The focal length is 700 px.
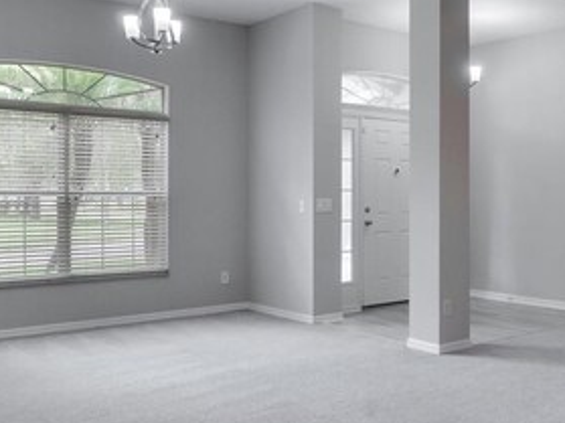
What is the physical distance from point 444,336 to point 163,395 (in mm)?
2062

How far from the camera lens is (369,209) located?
7.45 meters

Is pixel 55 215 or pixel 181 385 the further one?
pixel 55 215

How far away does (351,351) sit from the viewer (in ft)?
17.6

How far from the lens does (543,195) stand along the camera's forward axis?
23.9 feet

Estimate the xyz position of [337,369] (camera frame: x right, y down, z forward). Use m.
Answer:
(0.39, 1.09, 4.82)

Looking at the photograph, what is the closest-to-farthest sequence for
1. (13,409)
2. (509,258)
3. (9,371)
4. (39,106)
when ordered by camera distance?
(13,409)
(9,371)
(39,106)
(509,258)

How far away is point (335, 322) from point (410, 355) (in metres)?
1.52

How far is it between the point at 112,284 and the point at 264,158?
1888 millimetres

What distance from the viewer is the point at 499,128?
7.79 meters

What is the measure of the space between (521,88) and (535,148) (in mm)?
723

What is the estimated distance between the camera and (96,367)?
5202mm

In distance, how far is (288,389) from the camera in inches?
172

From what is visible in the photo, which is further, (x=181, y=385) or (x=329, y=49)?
(x=329, y=49)

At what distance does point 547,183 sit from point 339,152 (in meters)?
2.38

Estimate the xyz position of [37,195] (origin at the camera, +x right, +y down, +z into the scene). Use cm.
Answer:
(-208, -14, 660)

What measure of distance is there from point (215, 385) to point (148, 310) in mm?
2673

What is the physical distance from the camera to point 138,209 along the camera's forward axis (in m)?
7.09

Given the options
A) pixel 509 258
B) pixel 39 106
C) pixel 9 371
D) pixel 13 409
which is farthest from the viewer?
pixel 509 258

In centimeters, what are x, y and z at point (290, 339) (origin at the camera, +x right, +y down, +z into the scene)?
(9, 107, 592)

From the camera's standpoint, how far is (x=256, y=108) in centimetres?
745

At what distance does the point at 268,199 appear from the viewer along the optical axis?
727 centimetres

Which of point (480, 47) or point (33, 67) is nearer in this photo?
point (33, 67)
